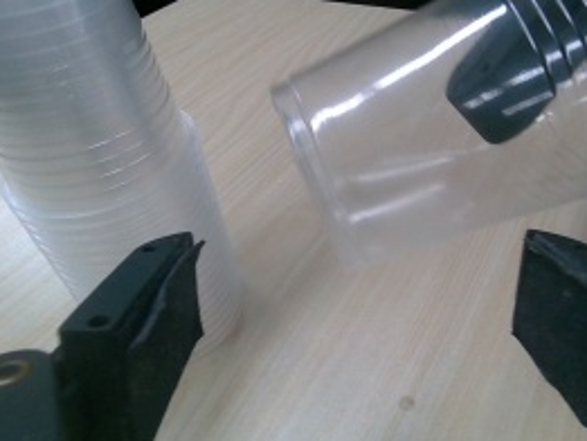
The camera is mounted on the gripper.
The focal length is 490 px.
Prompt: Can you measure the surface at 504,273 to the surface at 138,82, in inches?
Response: About 7.4in

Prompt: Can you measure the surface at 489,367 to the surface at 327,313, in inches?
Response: About 3.0in

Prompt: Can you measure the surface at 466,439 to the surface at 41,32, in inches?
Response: About 7.6in

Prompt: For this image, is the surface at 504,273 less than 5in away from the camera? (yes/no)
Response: No

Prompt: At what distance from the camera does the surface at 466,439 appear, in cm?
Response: About 18.0cm

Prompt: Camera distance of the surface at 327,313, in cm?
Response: About 23.1cm

